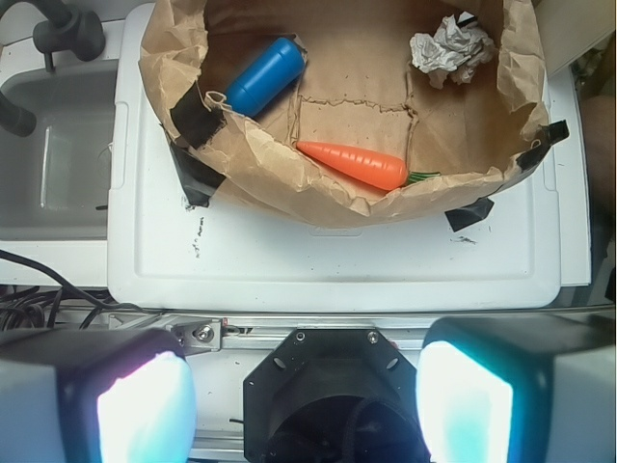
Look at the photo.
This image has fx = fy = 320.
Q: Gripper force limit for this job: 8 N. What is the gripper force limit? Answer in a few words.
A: 8 N
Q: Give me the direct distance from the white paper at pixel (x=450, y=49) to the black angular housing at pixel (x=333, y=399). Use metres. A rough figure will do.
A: 0.28 meters.
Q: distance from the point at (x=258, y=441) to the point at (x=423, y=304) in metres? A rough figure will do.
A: 0.18 meters.
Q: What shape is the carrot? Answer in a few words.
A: Long and tapered
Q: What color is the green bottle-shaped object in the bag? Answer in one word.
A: Blue
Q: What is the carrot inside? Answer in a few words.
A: A brown paper bag
